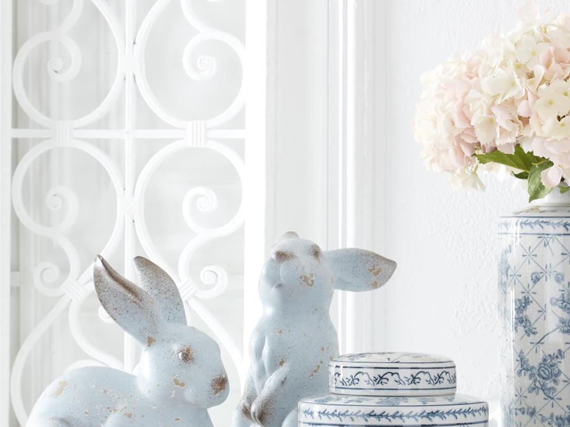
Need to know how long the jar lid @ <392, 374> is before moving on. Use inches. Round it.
approx. 5 in
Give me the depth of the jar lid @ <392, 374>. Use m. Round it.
approx. 1.70 m
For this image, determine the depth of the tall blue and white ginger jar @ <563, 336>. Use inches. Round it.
approx. 73 in
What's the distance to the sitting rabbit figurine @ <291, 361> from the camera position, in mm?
approx. 1813 mm
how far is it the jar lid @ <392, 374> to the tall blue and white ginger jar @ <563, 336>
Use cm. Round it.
approx. 24 cm
